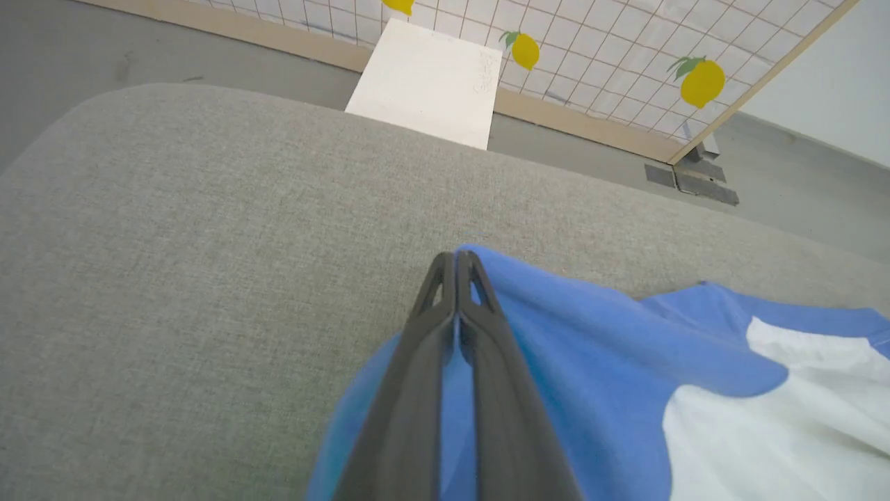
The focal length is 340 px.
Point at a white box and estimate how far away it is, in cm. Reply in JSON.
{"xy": [427, 83], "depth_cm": 57.1}
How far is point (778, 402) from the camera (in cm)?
18.0
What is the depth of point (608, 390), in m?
0.162
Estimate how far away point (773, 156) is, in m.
0.912
